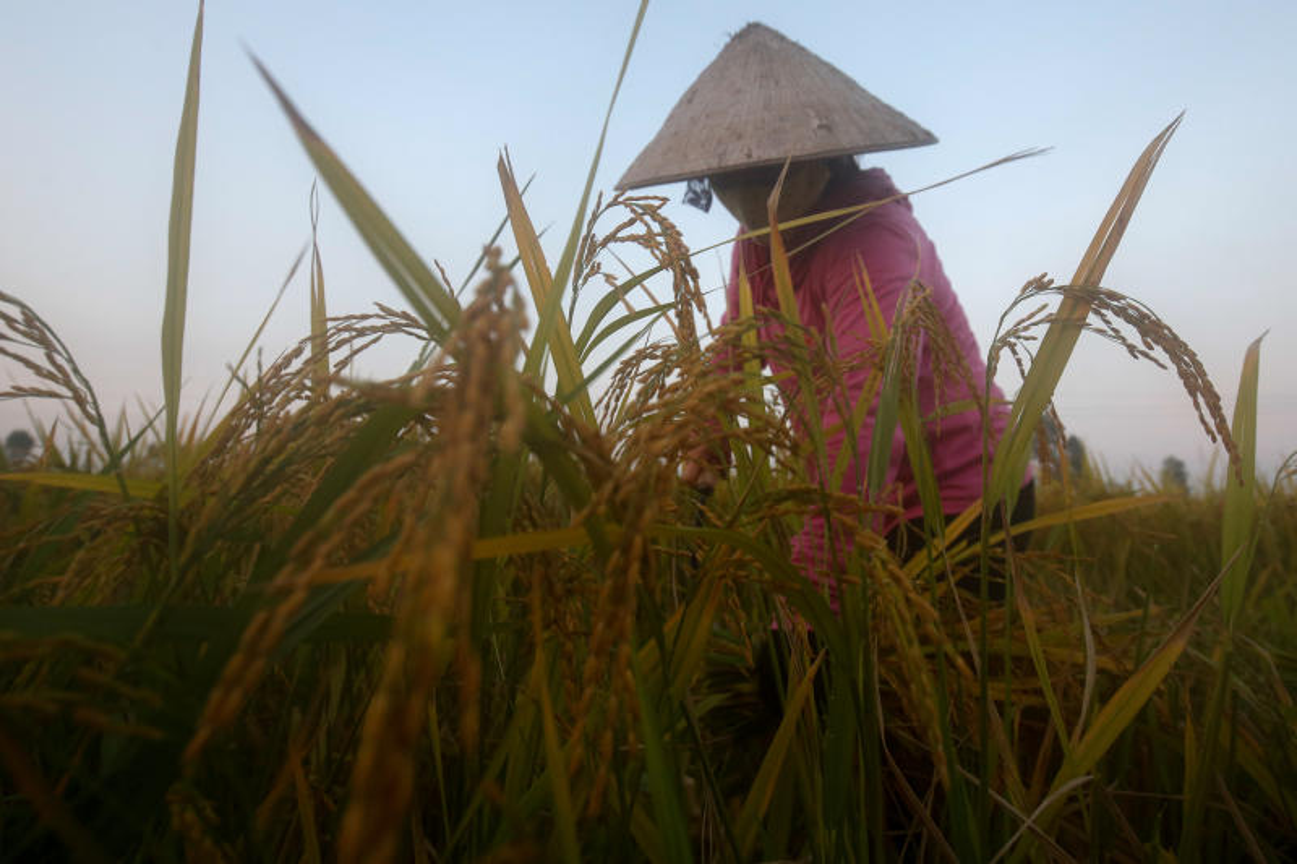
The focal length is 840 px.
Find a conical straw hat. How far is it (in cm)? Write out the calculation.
Location: (767, 115)
Edge pixels: (631, 164), (929, 132)
Span in pixels = sqrt((929 - 631)**2 + (164 - 132)**2) = 300 px
Real span ~ 39.6 cm
Distance from the camera = focal length * real span / span in pixels = 840 * 39.6 / 300 = 110.9 cm
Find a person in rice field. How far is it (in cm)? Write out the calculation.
Location: (827, 273)
Edge pixels: (735, 39), (993, 594)
Span in pixels = sqrt((993 - 735)**2 + (594 - 39)**2) = 612 px
Real span ~ 81.7 cm
Distance from the camera = focal length * real span / span in pixels = 840 * 81.7 / 612 = 112.1 cm
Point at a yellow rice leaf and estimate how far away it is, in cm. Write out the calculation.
Location: (1069, 325)
Edge pixels: (991, 496), (1182, 114)
Span in pixels = sqrt((1182 - 991)**2 + (496 - 114)**2) = 427 px
Real span ~ 25.4 cm
Distance from the camera = focal length * real span / span in pixels = 840 * 25.4 / 427 = 50.0 cm
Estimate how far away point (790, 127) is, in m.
1.058
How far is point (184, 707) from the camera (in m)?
0.364
